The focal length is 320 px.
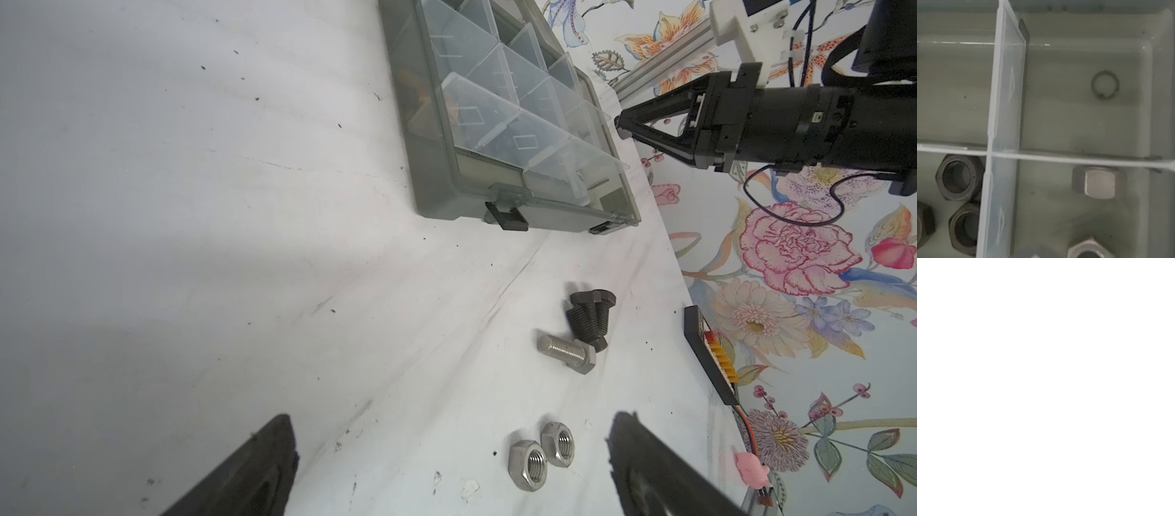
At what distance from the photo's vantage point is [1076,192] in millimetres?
158

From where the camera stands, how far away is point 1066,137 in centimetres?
17.7

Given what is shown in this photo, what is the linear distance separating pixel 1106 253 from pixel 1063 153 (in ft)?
0.169

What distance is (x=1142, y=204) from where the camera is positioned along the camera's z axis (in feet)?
0.556

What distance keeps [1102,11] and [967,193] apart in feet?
0.359

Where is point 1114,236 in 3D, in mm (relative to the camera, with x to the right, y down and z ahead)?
(35, 52, 171)

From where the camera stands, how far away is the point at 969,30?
0.177m

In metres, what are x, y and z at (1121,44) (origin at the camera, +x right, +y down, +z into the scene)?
(0.042, -0.045, 0.175)

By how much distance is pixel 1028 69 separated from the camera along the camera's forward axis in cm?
18.2

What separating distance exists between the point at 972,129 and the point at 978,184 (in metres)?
0.033

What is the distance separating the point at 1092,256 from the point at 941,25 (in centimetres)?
14.2

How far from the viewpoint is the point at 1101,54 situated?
17.8 centimetres

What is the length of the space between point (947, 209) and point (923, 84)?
0.071 metres

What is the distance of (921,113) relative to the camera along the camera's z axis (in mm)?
189

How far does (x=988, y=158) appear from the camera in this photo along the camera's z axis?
12.5cm

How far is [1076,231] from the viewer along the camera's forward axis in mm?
174

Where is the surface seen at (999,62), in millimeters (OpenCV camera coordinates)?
(-19, -26, 126)
